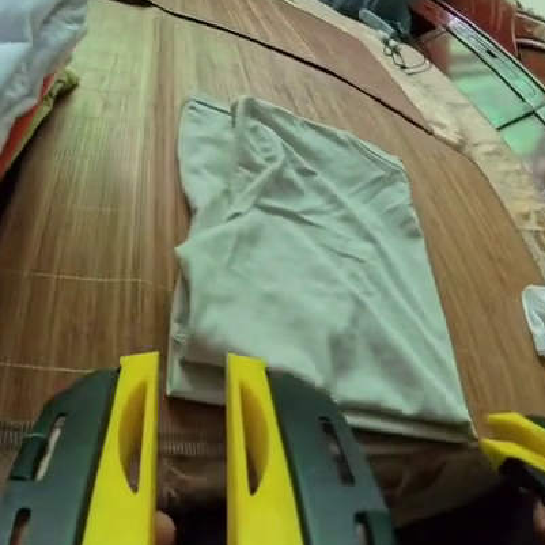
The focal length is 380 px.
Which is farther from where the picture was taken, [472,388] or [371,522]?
[472,388]

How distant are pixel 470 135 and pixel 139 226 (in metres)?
1.339

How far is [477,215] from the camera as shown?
862mm

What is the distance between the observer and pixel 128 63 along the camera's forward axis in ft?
1.647

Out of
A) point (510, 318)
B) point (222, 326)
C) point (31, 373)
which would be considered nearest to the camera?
point (31, 373)

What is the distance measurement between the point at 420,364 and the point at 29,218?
40.4 centimetres

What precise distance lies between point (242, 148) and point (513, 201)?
3.416 ft

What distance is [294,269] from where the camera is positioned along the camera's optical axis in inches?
14.39

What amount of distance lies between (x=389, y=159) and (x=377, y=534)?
605 mm

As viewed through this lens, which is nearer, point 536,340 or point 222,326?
point 222,326

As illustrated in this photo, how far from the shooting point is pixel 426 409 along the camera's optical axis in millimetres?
359

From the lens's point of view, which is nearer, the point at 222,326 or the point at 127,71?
the point at 222,326

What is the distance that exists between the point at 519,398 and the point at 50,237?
24.93 inches

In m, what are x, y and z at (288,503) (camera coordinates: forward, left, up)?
(0.070, -0.005, -0.047)

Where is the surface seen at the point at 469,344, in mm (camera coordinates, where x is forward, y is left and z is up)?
(493, -274, -84)

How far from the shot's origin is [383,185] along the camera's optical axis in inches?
22.52

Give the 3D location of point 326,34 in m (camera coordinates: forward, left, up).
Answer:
(1.217, -0.214, 0.817)

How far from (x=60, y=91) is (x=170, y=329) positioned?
339 millimetres

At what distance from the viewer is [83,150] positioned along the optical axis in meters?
0.349

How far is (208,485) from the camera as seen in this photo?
231 mm

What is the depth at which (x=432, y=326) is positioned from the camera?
451mm

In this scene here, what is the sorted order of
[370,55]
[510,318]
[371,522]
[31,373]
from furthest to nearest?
[370,55] → [510,318] → [31,373] → [371,522]

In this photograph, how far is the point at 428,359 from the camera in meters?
0.412
